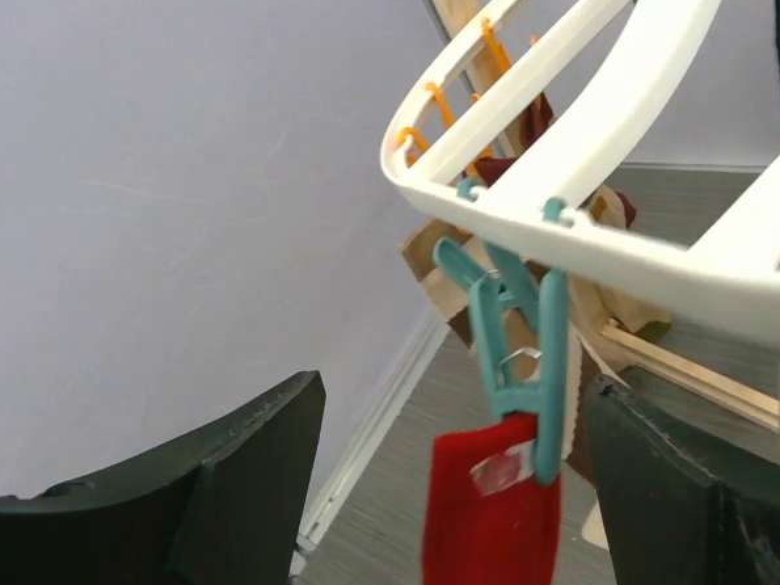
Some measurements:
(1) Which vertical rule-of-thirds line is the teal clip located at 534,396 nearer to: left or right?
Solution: right
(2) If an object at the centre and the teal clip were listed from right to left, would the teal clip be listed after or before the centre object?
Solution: before
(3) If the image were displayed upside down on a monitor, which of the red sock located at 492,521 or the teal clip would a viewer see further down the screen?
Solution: the teal clip
